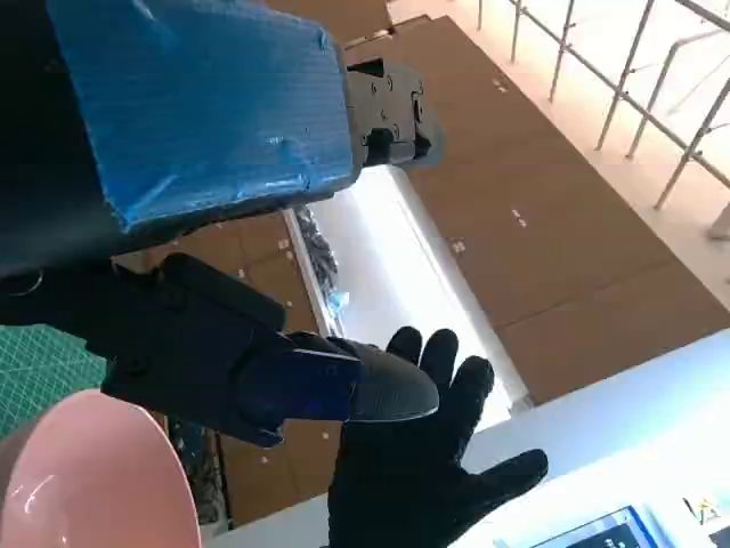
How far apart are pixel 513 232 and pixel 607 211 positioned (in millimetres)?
388

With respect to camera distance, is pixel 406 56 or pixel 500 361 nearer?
pixel 500 361

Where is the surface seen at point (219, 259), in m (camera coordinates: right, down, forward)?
(-0.767, -0.092, 2.383)

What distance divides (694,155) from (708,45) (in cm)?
52.7

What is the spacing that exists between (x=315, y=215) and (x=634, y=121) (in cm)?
187.0

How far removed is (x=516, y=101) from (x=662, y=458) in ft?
6.545

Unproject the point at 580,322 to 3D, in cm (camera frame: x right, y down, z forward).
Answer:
(80.6, 16.9, 165.7)

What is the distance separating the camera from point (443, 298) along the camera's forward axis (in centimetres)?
215.2

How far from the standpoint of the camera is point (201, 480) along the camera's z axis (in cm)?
156.5

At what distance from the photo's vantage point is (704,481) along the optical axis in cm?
88.1

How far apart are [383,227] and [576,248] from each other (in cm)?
105.5

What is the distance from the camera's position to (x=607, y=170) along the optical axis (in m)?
2.372

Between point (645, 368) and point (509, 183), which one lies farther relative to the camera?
point (509, 183)

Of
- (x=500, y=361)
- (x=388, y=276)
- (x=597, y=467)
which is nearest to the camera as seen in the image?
(x=597, y=467)

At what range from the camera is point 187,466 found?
154.4cm

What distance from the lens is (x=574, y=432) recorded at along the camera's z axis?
3.044 feet

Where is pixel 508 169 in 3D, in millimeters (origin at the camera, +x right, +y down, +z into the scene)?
(697, -517, 2150)

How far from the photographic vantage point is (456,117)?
244.7 centimetres

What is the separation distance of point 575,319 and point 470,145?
107.4 cm

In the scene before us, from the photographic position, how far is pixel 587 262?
1.777 m

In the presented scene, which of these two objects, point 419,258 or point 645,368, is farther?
point 419,258

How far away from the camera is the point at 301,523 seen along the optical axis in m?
0.937

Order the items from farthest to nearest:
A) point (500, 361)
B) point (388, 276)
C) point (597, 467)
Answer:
1. point (388, 276)
2. point (500, 361)
3. point (597, 467)
